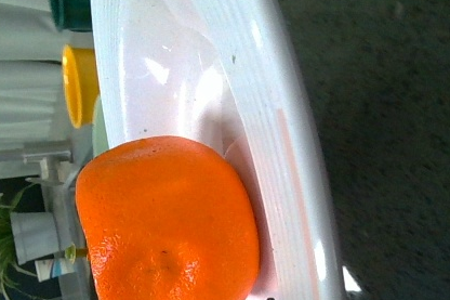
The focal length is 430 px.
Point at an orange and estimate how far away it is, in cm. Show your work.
Pixel: (164, 209)
Opposite edges: (88, 253), (253, 215)
Size in the image = sqrt((253 - 88)**2 + (253 - 215)**2) = 169 px
True size ~ 5.3 cm
Distance from the camera = focal length * true size / size in the image = 430 * 5.3 / 169 = 13.5 cm
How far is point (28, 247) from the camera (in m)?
1.571
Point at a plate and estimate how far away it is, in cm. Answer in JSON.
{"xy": [196, 60], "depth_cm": 16.5}
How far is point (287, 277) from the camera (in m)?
0.076
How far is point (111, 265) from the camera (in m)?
0.128
